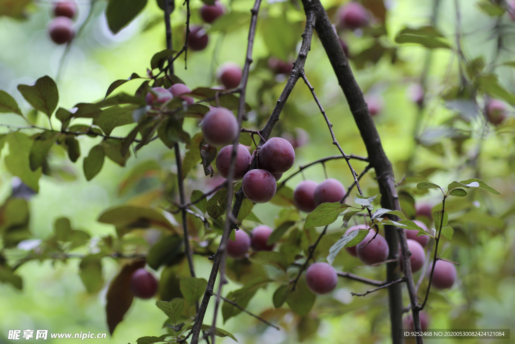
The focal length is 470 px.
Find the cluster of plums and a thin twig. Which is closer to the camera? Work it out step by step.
Cluster of plums: at (267, 156), depth: about 31.2 cm
Thin twig: at (249, 313), depth: about 38.5 cm
Comparison: 31.2 < 38.5
Closer: cluster of plums
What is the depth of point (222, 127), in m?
0.267
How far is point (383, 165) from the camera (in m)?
0.407
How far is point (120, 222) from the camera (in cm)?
46.5
